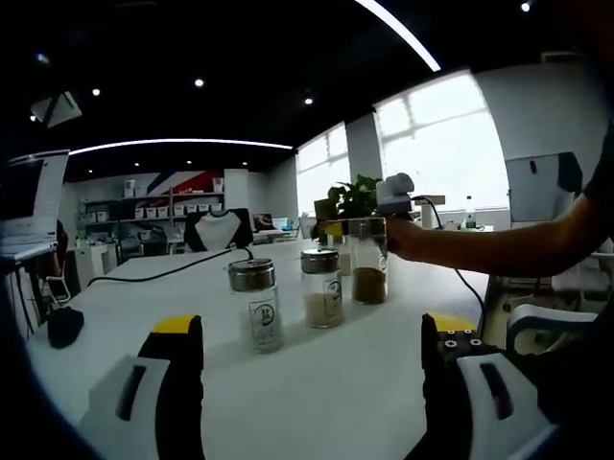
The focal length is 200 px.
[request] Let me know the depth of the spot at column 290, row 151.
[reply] Roughly 465.2 cm.
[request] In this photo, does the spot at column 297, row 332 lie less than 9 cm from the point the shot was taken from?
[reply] No.
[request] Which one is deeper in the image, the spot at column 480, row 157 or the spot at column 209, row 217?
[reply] The spot at column 480, row 157.
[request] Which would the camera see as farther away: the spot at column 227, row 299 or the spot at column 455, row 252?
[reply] The spot at column 227, row 299.
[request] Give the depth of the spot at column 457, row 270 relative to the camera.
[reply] Roughly 33.7 cm.
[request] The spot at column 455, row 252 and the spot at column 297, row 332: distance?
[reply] Roughly 24.9 cm.
